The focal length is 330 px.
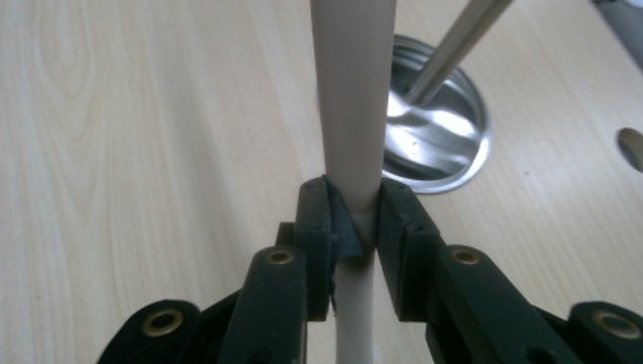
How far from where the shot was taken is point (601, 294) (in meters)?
0.242

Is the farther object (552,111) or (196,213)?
(552,111)

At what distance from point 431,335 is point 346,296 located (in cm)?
3.5

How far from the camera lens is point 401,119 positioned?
0.247 metres

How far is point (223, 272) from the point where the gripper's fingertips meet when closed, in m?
0.110

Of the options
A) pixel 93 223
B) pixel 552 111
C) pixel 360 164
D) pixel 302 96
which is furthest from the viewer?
pixel 552 111

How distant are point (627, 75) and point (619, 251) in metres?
0.206

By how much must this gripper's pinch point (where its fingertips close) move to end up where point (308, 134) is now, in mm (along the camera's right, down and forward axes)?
(-18, -40, 121)

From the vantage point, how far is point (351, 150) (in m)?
0.082

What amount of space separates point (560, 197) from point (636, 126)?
0.141 m

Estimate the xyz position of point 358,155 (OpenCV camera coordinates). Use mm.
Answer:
(9, -7, 83)

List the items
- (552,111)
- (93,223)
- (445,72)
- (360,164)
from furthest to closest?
(552,111) → (445,72) → (93,223) → (360,164)

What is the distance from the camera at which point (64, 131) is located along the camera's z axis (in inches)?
7.74

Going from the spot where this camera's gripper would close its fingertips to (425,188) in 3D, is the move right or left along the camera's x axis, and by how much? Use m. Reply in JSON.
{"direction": "right", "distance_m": 0.065}

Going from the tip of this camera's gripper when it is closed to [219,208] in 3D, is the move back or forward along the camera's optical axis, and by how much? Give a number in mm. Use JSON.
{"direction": "forward", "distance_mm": 89}

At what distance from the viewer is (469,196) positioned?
9.65 inches

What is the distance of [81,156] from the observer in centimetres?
19.3

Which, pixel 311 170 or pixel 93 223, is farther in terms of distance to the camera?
pixel 311 170

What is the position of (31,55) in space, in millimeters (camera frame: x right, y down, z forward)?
(-185, -81, 209)

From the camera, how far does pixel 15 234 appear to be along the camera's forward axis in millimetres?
172

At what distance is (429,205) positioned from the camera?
0.234 meters

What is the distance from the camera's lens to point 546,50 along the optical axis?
0.330m

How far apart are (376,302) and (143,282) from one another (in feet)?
0.438

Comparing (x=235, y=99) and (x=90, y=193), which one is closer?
(x=90, y=193)

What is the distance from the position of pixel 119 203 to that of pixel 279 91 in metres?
0.128

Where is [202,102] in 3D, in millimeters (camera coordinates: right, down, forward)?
(-81, -54, 224)

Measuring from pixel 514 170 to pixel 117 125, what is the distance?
0.291 m
